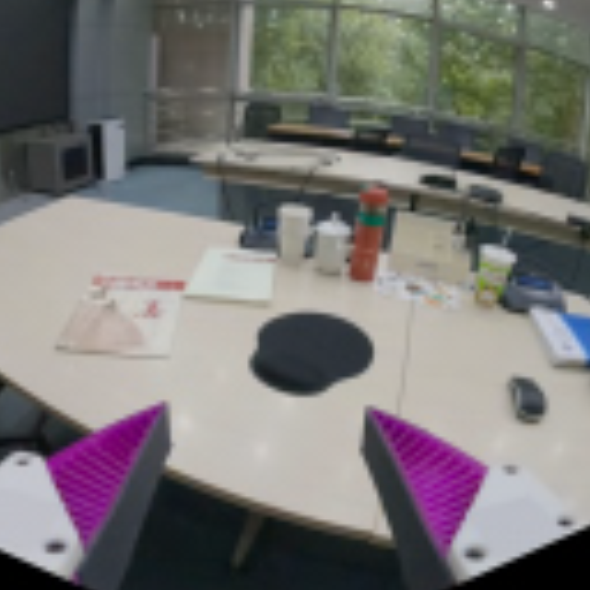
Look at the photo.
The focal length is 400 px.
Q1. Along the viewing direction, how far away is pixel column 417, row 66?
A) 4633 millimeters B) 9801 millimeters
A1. A)

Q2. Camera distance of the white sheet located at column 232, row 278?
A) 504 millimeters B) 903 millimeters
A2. B)

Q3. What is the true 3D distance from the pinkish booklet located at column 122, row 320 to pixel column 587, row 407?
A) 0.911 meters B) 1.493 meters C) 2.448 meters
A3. A)

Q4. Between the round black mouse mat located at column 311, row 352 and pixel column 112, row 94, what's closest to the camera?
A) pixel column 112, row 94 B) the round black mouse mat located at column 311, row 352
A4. B)

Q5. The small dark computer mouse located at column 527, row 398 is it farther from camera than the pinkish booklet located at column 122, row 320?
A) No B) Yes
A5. A)

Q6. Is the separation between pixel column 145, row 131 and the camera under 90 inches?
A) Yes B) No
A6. B)

